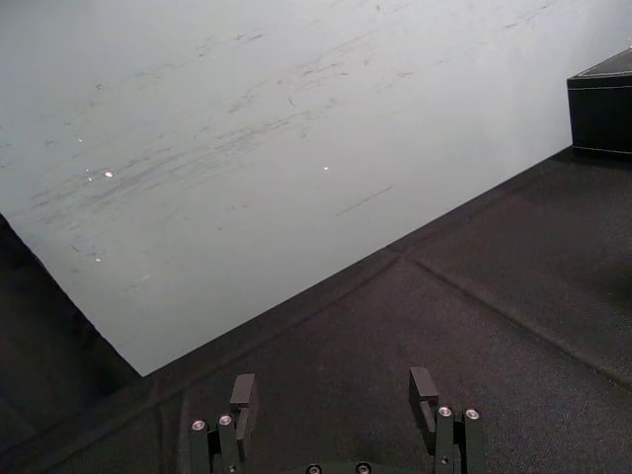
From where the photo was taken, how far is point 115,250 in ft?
2.071

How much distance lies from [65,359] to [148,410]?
189mm

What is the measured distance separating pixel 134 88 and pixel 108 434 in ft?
1.570

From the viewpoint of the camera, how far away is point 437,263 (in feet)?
1.654

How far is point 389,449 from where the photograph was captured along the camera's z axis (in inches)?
11.68

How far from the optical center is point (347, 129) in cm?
65.3

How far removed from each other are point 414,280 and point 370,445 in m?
0.227

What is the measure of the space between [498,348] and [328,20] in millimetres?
531

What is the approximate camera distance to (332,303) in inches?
20.53

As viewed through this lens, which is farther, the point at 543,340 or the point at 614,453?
the point at 543,340

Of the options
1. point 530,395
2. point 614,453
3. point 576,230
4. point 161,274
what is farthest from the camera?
point 161,274

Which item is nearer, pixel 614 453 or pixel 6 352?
pixel 614 453

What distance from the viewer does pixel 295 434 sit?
1.153ft

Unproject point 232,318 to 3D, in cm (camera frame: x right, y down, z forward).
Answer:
(-15.4, 14.4, 69.4)

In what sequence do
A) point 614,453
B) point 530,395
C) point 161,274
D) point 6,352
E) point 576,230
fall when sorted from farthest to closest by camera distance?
point 161,274 > point 6,352 > point 576,230 > point 530,395 > point 614,453

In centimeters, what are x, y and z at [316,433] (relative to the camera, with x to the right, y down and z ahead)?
(-0.3, 17.3, 34.3)

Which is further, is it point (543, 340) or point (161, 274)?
point (161, 274)

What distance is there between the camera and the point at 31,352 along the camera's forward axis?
1.792ft

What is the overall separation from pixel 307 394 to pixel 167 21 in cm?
55.7

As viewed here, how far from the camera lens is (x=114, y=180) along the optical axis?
607mm

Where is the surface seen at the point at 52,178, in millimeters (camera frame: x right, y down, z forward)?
(-410, -91, 597)

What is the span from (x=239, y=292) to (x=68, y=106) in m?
0.392

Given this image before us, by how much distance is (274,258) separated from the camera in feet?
2.243
